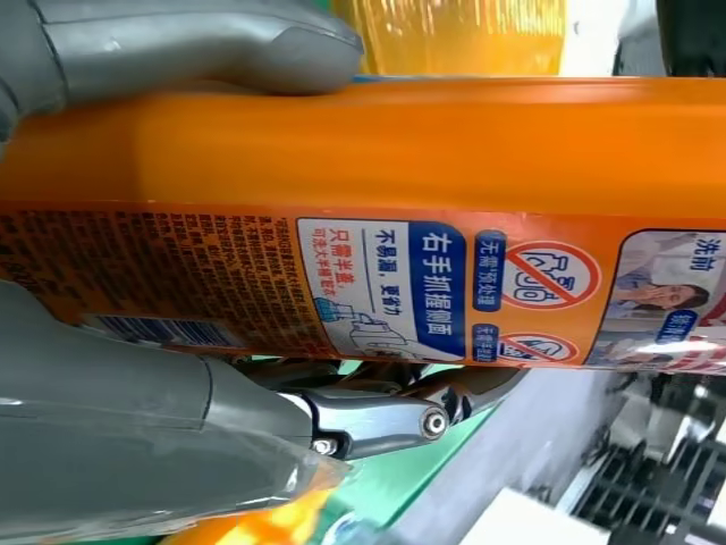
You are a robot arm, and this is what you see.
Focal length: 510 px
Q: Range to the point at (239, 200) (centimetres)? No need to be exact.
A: 10
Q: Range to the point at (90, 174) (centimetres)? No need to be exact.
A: 11
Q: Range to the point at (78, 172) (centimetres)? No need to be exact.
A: 11
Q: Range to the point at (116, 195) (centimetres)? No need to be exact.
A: 11
